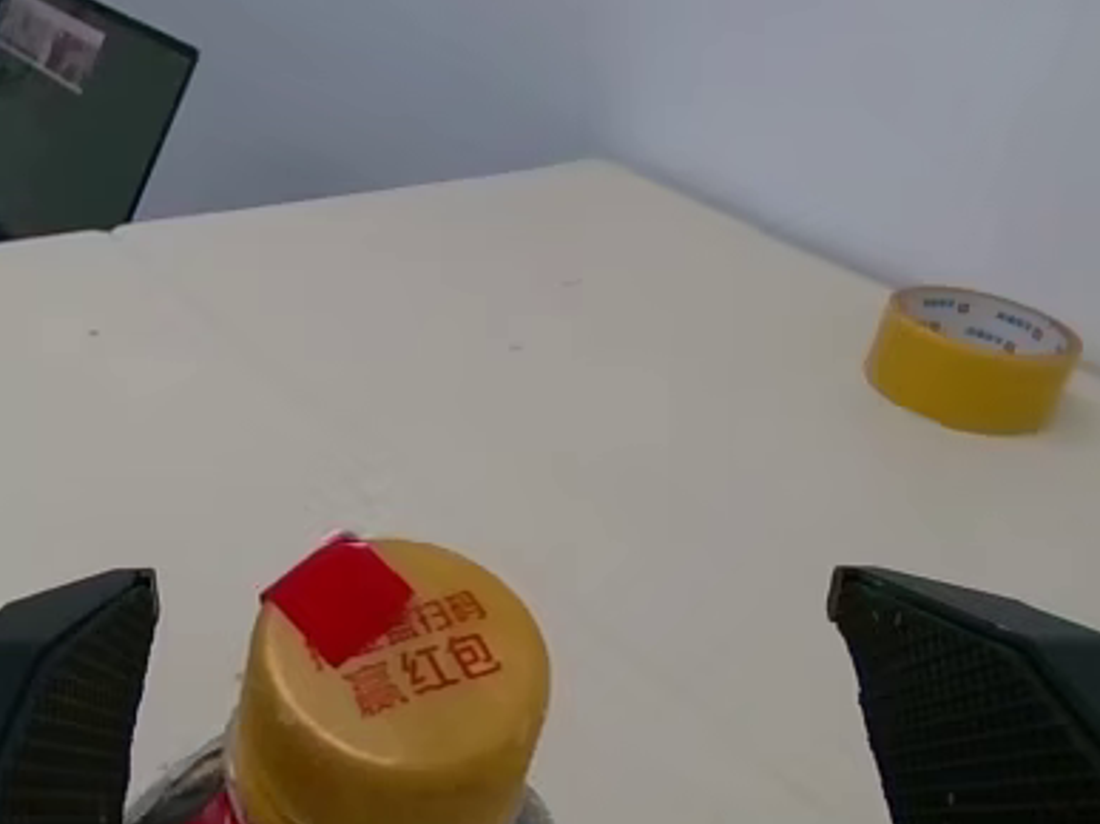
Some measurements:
Q1. Suppose a leash fixed at the camera lets a toy go as far as the orange-yellow cap at (379,765) at most. Could the toy get to the yellow tape roll?
A1. No.

Q2. One statement says the yellow tape roll is right of the image centre; another says it is left. Which should be rejected, the second or the first?
A2. The second.

Q3. Which direction, right or left, is a sideways-moving arm going if it passes over the yellow tape roll before the orange-yellow cap at (379,765)?
A3. Left.

Q4. If depth is the z coordinate along the optical axis, pointing away from the lens, is the depth of the yellow tape roll higher than that of the orange-yellow cap at (379,765)?
A4. Yes.

Q5. If fog creeps into the image from the bottom edge, which of the yellow tape roll or the orange-yellow cap at (379,765) is swallowed first?
A5. The orange-yellow cap.

